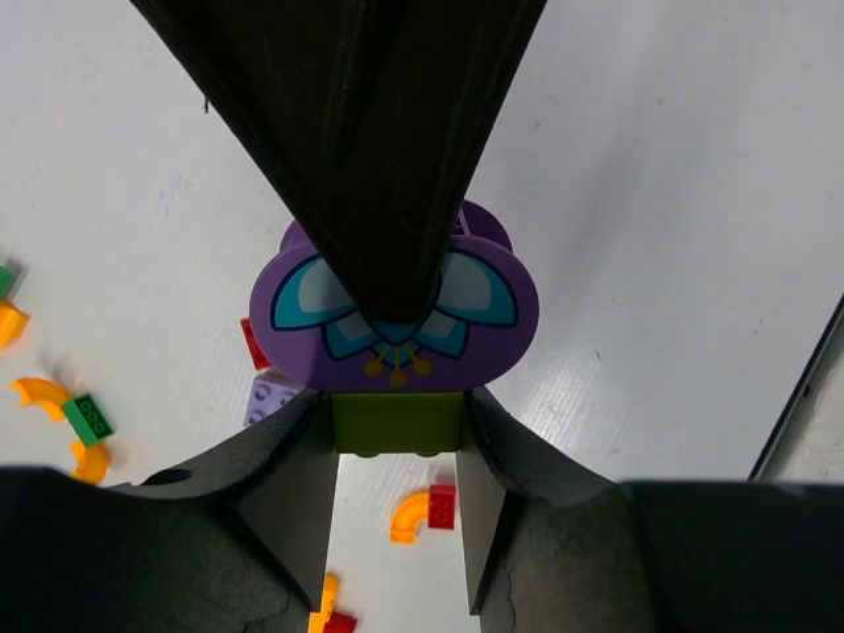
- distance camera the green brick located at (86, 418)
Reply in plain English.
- The depth of the green brick located at (86, 418) is 321 mm.
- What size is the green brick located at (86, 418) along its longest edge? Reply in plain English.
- The true length of the green brick located at (86, 418), not its pixel size, is 31 mm.
